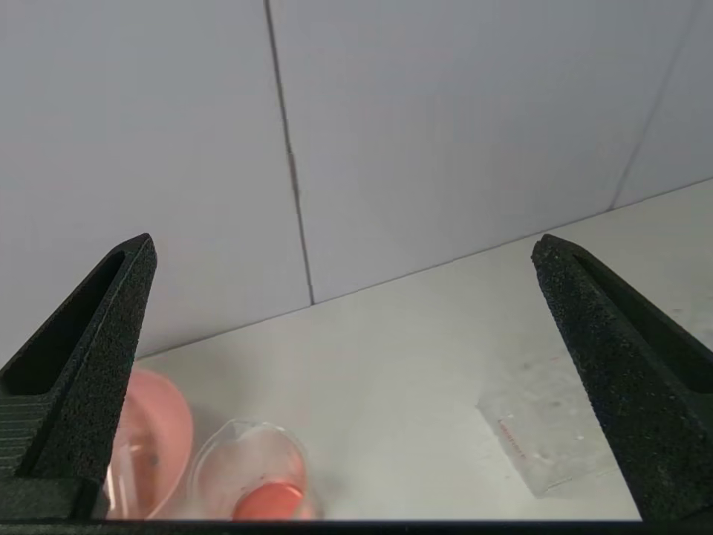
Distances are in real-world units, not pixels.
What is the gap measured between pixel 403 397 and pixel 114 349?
1.326ft

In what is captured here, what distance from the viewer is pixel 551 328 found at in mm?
516

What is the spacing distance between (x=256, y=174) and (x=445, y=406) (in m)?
0.274

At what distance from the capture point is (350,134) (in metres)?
0.415

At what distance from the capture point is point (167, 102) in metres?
0.333

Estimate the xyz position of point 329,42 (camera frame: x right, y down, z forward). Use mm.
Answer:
(-21, -167, 353)

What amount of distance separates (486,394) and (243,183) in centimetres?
29.3

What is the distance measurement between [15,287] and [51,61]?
20.1cm

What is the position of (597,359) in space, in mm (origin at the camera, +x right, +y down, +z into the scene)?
(47, 18, 99)

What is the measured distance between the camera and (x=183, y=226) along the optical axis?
1.341 ft

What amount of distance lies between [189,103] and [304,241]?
0.181m

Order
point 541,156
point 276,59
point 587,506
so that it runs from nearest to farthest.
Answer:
point 276,59, point 587,506, point 541,156

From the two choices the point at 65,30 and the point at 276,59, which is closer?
the point at 65,30

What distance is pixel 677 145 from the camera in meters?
0.607

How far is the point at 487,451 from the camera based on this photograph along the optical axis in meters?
0.428

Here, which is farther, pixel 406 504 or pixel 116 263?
pixel 406 504

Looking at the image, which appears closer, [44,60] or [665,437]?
[665,437]

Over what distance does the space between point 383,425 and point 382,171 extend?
0.237m

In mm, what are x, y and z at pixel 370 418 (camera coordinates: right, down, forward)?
(12, 141, 453)

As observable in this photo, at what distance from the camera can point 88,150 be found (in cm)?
33.2

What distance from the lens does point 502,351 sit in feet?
1.633

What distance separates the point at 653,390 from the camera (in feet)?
0.272

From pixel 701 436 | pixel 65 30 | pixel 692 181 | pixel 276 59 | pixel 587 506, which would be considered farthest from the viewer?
pixel 692 181
